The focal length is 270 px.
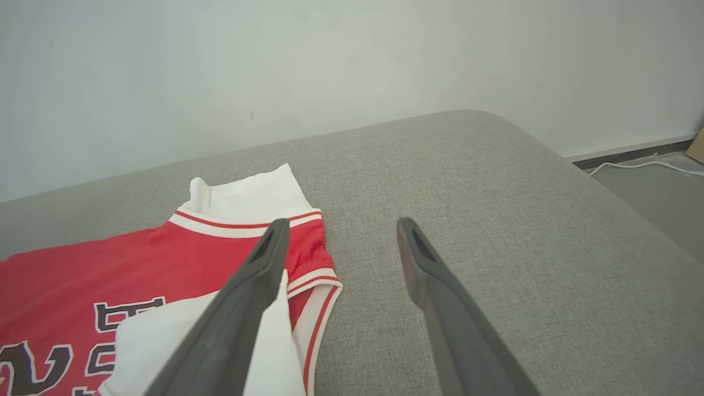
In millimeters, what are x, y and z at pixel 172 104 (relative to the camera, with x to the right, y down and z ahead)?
(-352, -180, 522)

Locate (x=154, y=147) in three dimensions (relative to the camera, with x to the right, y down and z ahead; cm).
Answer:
(-42.1, -10.6, 56.7)

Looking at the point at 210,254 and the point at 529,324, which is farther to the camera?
the point at 210,254

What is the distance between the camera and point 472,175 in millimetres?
303

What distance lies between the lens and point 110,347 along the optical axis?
0.630ft

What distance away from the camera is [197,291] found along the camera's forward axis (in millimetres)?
215

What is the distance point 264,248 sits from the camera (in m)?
0.092

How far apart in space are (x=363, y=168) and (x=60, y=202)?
43.9cm

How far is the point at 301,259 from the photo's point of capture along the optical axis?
8.82 inches

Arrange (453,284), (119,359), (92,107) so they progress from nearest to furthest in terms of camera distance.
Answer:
(453,284) < (119,359) < (92,107)

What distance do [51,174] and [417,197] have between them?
2.588 ft

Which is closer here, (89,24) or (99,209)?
(99,209)

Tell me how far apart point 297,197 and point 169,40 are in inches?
16.19

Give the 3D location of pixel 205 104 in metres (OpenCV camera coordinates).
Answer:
(-0.291, -0.183, 0.532)

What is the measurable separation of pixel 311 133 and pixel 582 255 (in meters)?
0.512

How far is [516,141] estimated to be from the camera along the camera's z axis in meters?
0.364

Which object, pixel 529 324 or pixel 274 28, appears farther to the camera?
pixel 274 28

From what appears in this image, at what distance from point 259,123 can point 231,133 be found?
0.066 m

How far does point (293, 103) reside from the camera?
0.557 meters

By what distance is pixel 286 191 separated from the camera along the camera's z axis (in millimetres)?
305

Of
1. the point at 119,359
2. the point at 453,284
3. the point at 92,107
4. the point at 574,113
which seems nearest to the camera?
the point at 453,284

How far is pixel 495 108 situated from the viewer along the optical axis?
62.7 centimetres

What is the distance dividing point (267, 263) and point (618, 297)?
24.6 centimetres
